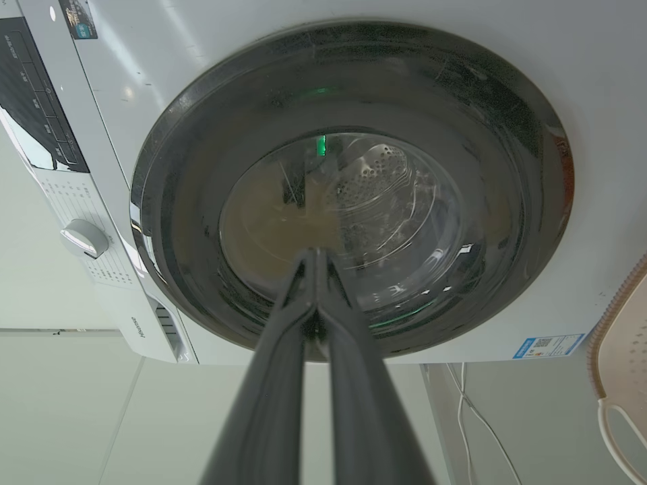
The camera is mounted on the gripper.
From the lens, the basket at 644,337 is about 0.425 m away.
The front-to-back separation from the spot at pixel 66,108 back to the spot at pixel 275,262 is 0.159 m.
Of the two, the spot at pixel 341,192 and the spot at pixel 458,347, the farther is the spot at pixel 458,347.
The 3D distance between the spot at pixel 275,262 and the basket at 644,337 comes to 0.497 m.
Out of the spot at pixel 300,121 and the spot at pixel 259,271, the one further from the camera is the spot at pixel 259,271.
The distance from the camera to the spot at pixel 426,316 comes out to 0.497 m.
